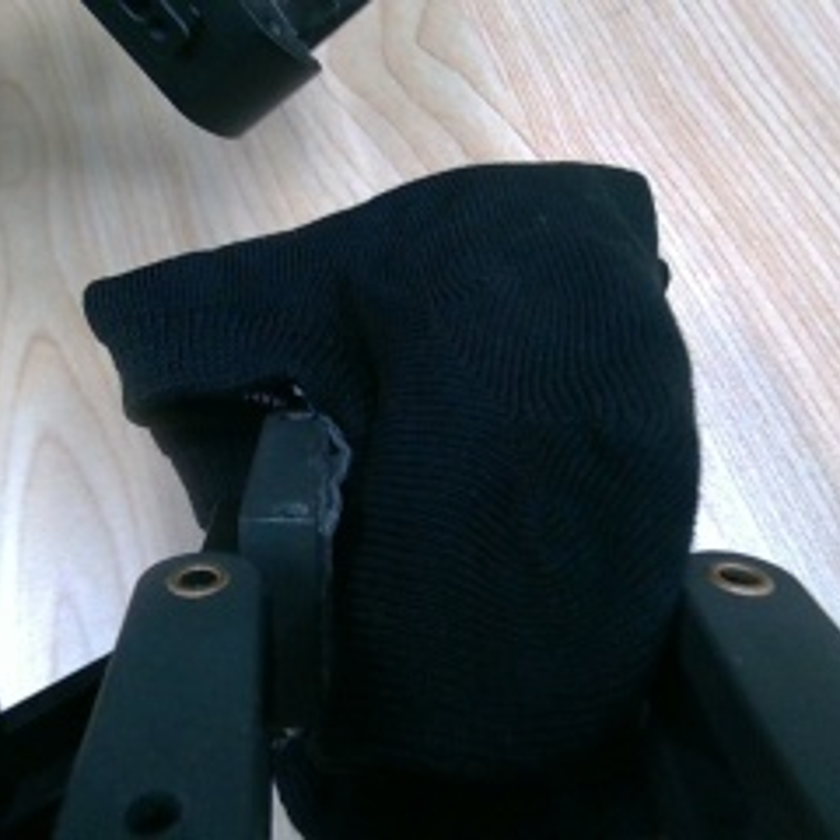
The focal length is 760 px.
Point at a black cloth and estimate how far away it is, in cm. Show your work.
Location: (460, 316)
Edge pixels: (354, 208), (536, 782)
Size in the image = √((536 - 354)² + (782 - 208)²) = 602 px
True size ≈ 6.4 cm
Distance from the camera = focal length × true size / size in the image = 760 × 6.4 / 602 = 8.1 cm
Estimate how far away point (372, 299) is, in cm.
8.4
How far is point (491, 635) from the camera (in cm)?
7.0
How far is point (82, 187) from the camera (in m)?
0.205
